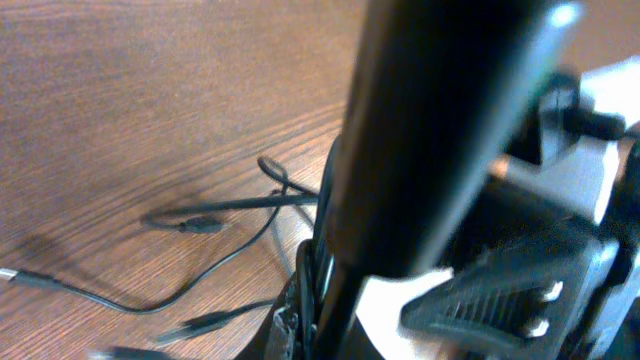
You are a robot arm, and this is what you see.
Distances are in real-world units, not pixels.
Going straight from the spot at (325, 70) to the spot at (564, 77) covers 28.4 cm.
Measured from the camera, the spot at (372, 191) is 5.2 cm away.
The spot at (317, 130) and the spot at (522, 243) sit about 24.4 cm from each other.
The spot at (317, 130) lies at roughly 35.2 cm from the camera.
